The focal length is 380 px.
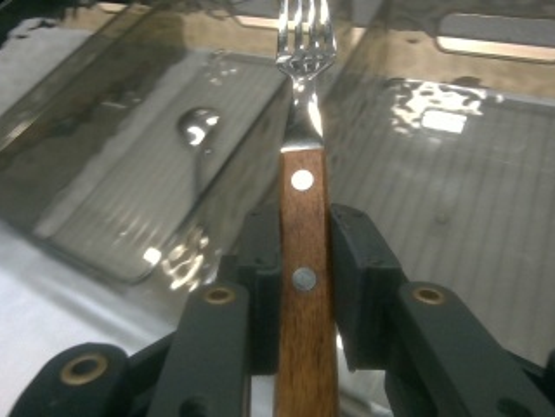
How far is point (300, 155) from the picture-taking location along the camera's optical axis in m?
0.10

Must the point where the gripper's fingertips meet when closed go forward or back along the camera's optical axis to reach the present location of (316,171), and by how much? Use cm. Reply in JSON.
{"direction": "back", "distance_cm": 2.1}

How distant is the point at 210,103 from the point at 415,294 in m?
0.31

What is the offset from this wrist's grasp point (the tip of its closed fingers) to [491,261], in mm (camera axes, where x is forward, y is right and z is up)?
(104, 116, -24)

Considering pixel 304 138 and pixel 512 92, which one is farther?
pixel 512 92

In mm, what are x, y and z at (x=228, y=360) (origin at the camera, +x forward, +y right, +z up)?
(52, -7, -21)

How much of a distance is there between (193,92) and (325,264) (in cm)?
30.9

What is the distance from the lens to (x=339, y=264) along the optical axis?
82 mm

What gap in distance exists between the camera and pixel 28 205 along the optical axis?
0.912 ft

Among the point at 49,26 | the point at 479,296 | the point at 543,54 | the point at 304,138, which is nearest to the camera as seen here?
the point at 304,138

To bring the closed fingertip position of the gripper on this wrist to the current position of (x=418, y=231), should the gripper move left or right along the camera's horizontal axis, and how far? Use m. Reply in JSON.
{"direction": "right", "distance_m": 0.081}

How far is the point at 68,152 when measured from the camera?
0.932 ft

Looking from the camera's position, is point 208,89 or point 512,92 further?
point 208,89

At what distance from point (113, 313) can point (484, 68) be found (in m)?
0.31

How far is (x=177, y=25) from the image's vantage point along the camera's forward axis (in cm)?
34.7

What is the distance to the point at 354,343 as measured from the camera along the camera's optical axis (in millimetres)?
74

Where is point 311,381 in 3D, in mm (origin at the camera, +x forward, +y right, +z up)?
(75, 7, -35)

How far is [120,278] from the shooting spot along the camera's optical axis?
25.0 centimetres

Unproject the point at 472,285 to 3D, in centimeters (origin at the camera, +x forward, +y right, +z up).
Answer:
(21.1, 10.8, -4.3)

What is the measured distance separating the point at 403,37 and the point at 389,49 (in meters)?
0.01

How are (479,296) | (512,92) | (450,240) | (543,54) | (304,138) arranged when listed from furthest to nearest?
(512,92), (543,54), (450,240), (479,296), (304,138)

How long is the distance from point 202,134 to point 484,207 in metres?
0.22

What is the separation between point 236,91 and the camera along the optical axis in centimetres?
34.6

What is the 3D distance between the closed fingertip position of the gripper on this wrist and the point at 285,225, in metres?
0.03

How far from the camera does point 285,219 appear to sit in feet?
0.29

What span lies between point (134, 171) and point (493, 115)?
281 millimetres

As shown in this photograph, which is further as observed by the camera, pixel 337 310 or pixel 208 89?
pixel 208 89
